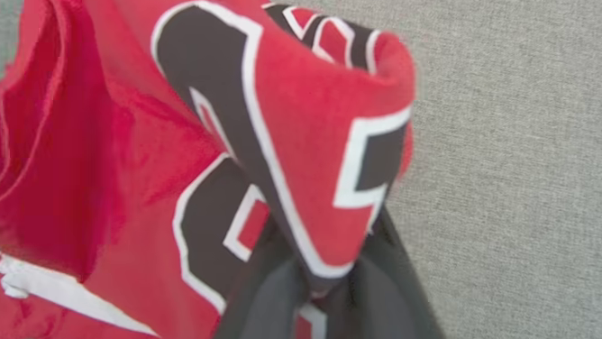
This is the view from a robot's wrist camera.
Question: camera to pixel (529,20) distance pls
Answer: 8.7 inches

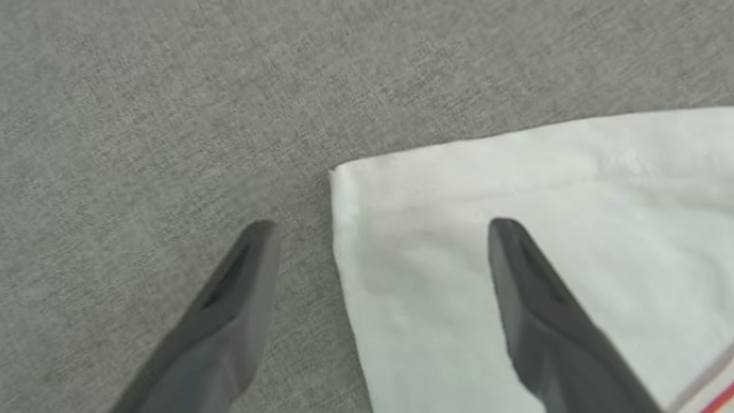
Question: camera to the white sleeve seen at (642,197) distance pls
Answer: 5.7 inches

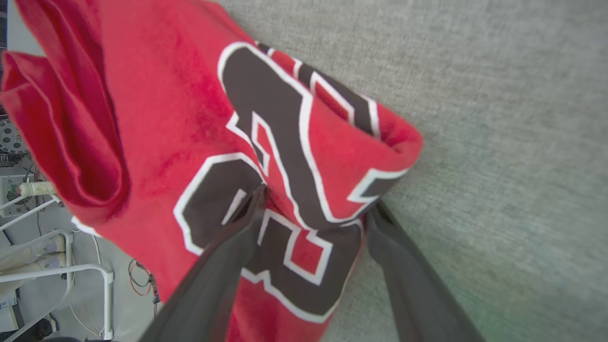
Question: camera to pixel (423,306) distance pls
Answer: 2.3 inches

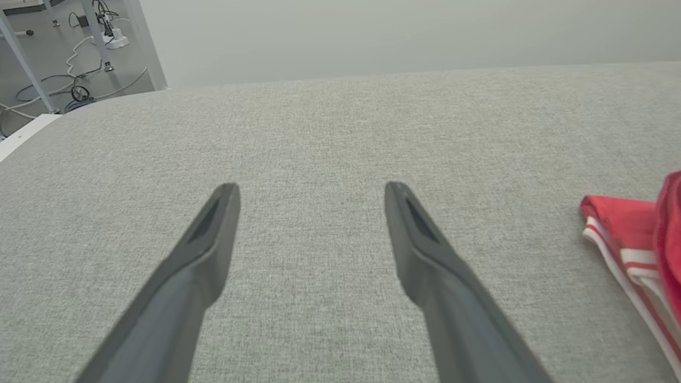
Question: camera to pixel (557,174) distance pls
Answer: 10.0 inches

